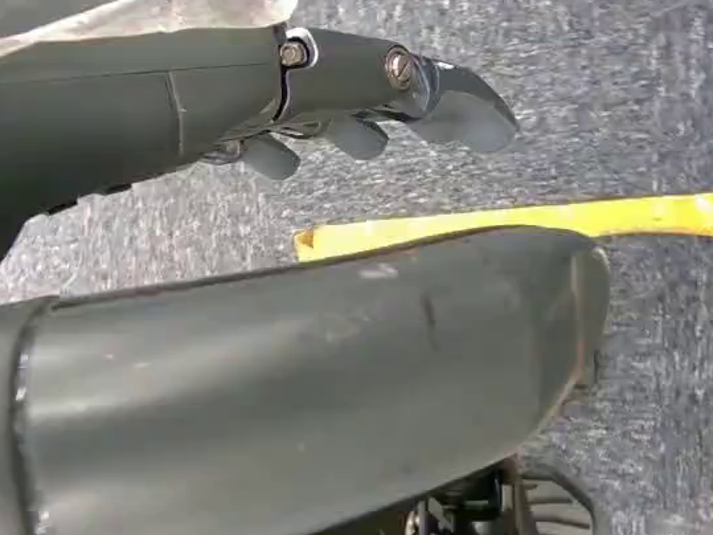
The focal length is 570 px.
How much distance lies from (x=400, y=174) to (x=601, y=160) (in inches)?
9.10

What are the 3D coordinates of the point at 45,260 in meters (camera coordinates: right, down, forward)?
(-0.600, -0.014, 1.088)

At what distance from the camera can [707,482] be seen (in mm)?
549

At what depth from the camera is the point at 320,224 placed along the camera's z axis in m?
0.77

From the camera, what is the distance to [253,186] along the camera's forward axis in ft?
2.70

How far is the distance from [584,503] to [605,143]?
384mm

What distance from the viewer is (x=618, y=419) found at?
58.7cm

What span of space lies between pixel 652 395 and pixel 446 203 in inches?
11.91

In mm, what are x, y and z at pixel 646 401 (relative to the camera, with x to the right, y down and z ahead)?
(296, 137, 574)

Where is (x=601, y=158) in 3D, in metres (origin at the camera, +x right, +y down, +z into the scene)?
(0.254, -0.113, 0.590)

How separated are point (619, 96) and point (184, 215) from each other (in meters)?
0.63

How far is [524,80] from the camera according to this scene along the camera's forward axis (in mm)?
627

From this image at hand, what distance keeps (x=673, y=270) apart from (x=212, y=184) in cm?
62.4

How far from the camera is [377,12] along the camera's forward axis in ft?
2.34

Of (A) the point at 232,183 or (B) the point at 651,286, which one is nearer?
(B) the point at 651,286

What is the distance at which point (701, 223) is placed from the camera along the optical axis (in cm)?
54.6

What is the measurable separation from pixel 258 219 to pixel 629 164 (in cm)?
48.7

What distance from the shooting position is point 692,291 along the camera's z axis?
0.55 metres

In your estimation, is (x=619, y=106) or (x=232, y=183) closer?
(x=619, y=106)

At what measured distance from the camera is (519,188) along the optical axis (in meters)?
0.63

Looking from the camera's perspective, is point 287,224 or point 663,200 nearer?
point 663,200
